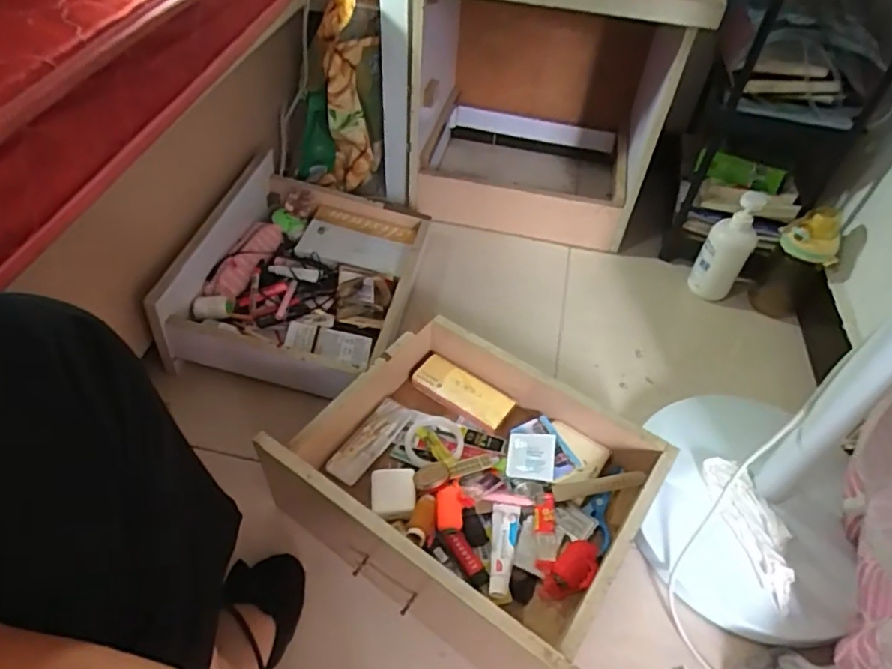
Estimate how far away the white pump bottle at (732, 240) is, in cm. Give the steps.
Opposite edges: (756, 191), (702, 299)
Actual span ≈ 20.7 cm
Span in pixels = √((756 − 702)² + (299 − 191)²) = 121 px
Focal length ≈ 590 px
Depth = focal length × actual span / span in pixels = 590 × 20.7 / 121 = 100.9 cm
